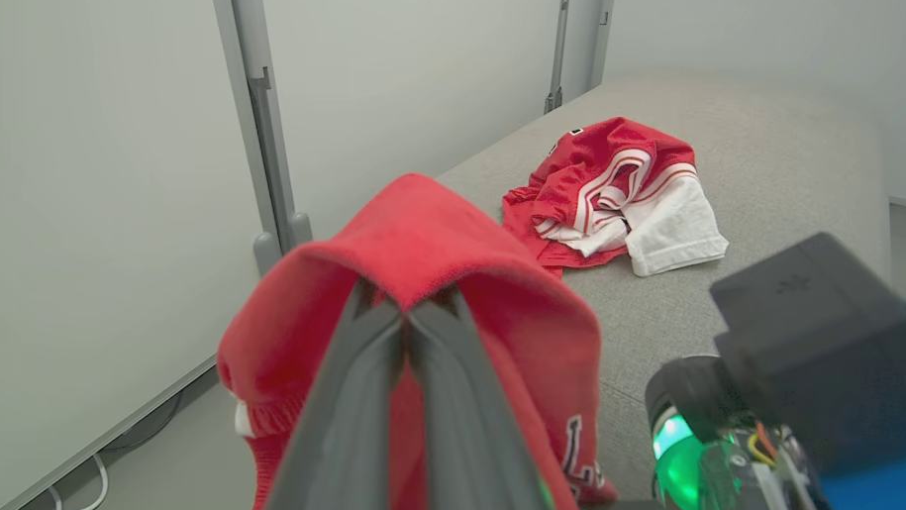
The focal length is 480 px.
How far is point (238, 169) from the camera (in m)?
0.732
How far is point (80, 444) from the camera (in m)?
0.640
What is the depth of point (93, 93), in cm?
54.4
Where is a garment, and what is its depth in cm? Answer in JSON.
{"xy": [612, 201], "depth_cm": 50.6}
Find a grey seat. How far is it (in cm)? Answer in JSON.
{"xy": [784, 144], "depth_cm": 72.3}
